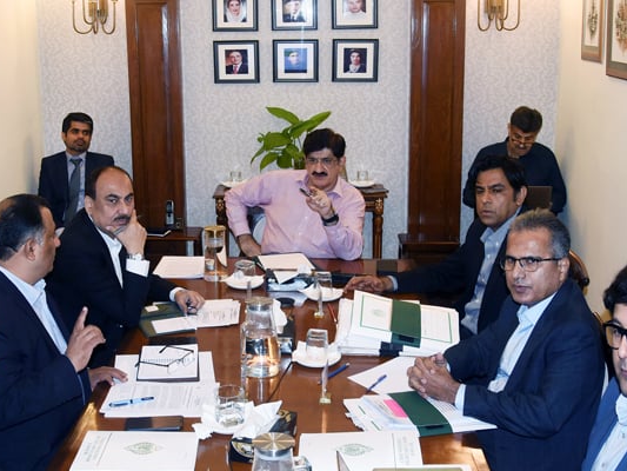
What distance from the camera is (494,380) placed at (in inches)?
114

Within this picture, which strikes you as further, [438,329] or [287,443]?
[438,329]

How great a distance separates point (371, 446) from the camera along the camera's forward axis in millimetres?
2326

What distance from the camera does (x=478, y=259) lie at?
12.7 ft

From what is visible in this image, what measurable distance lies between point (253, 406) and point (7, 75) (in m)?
3.95

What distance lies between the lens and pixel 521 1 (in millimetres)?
6262

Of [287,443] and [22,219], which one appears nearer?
[287,443]

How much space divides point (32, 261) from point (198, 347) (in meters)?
0.64

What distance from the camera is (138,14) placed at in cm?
616

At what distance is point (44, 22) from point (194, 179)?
1.56 m

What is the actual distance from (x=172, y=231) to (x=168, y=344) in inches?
126

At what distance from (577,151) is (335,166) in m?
2.04

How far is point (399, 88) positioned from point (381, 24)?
48 cm

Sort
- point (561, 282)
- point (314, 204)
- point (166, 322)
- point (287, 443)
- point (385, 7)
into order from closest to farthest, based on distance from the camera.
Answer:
point (287, 443) → point (561, 282) → point (166, 322) → point (314, 204) → point (385, 7)

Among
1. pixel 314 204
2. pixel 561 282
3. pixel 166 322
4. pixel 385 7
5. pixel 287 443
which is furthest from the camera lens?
pixel 385 7

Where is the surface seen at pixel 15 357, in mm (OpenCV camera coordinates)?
(-915, 375, 2673)

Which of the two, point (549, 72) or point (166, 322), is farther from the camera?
point (549, 72)

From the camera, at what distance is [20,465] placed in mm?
2654

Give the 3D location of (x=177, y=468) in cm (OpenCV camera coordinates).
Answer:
(-34, 59, 220)

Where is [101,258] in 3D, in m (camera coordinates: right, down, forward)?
(-0.84, 0.09, 3.45)

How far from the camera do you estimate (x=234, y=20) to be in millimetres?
6310

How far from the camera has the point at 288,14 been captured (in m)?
6.30

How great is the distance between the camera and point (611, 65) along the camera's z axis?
5081 mm
